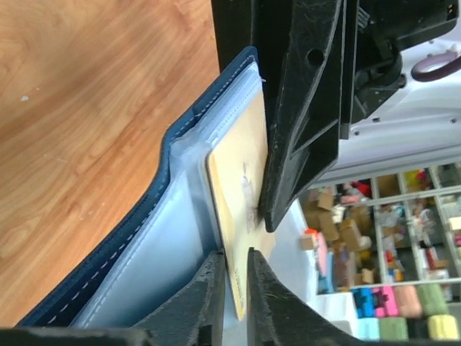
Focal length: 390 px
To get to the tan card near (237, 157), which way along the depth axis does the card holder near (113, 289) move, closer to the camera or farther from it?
farther
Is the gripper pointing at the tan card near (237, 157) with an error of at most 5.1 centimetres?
Yes
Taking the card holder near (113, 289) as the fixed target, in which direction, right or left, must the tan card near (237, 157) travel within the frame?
left
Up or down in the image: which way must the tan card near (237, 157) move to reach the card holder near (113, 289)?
down
